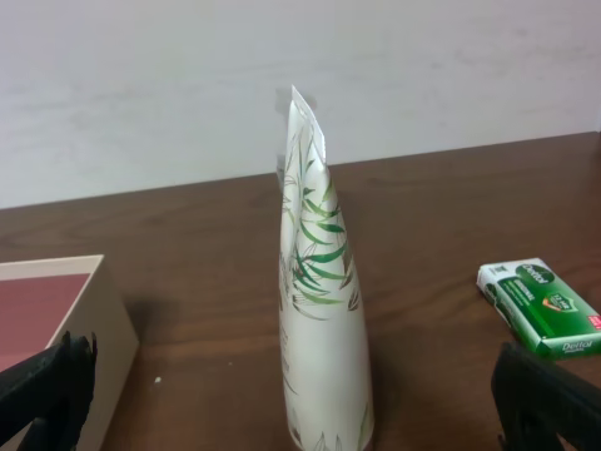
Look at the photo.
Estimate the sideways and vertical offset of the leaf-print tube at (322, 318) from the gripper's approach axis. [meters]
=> 0.013m right, 0.038m down.
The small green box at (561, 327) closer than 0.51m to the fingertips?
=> Yes.
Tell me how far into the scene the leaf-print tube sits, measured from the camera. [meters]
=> ~0.174m.
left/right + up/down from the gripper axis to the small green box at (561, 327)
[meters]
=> 0.183m right, 0.108m down.
